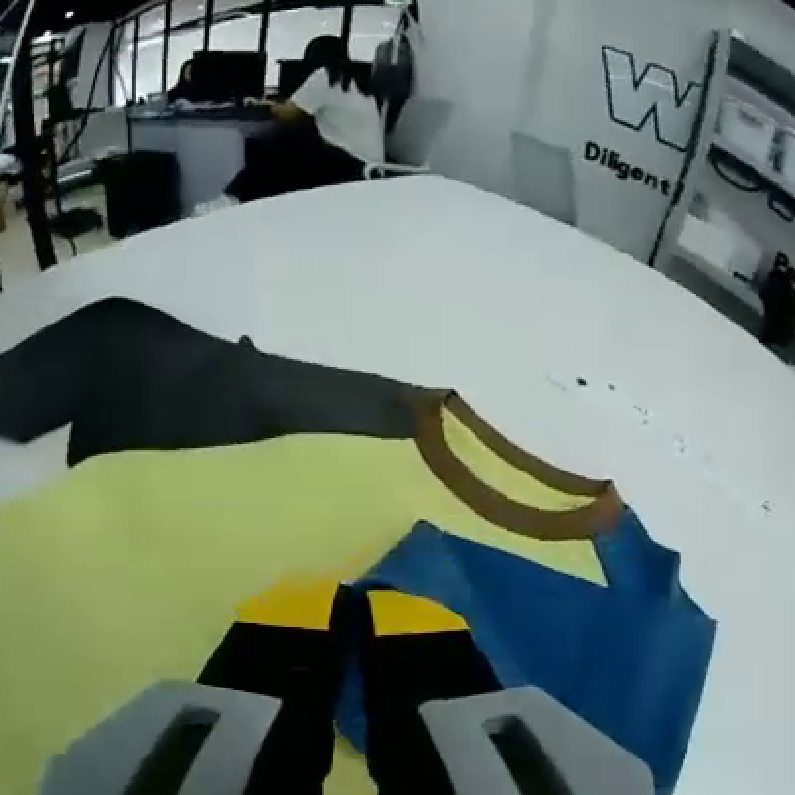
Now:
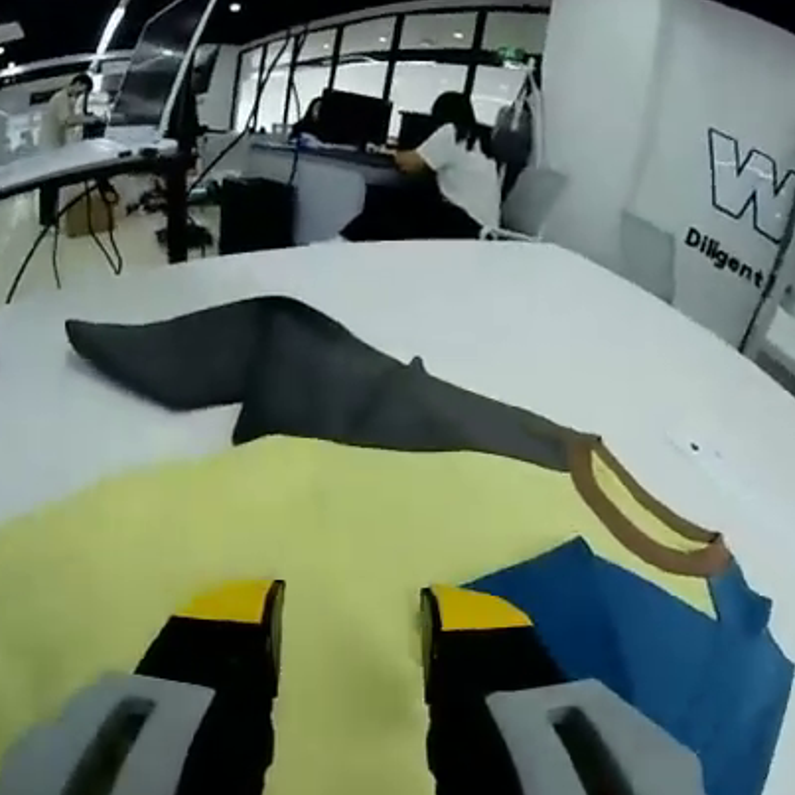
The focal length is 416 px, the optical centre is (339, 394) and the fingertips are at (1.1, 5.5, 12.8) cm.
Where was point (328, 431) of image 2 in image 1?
[155, 436]
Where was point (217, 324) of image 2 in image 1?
[55, 342]
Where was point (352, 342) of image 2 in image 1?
[181, 333]
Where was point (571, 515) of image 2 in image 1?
[416, 490]
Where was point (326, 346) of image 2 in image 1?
[155, 343]
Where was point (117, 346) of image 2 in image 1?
out of view
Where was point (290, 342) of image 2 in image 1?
[121, 346]
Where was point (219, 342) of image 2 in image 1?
[57, 361]
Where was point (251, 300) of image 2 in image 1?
[86, 308]
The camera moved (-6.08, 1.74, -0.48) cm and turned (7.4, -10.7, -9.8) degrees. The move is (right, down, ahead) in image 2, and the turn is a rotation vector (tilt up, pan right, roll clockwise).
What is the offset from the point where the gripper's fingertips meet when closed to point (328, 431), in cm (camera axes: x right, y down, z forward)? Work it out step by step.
In image 1: (155, 436)
Lens distortion: too large to triangulate
Depth: about 22.6 cm
Right of the camera = (x - centre x) * depth / focal length = (328 - 339) * 22.6 / 416 = -0.6 cm
Down from the camera = (y - centre y) * depth / focal length = (431 - 394) * 22.6 / 416 = 2.0 cm
Offset = (right, down, depth) - fingertips = (-0.6, 2.0, 22.6) - (1.1, 5.5, 12.8) = (-1.7, -3.5, 9.8) cm
Is that point where the fingertips would close? no
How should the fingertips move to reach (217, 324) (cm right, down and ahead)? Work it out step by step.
In image 1: (55, 342)
Lens distortion: too large to triangulate
Depth: about 30.0 cm
Right of the camera: about -9.2 cm
Down from the camera: about -5.3 cm
Offset = (right, down, depth) - fingertips = (-9.2, -5.3, 30.0) - (1.1, 5.5, 12.8) = (-10.3, -10.8, 17.2) cm
Is that point where the fingertips would close? no
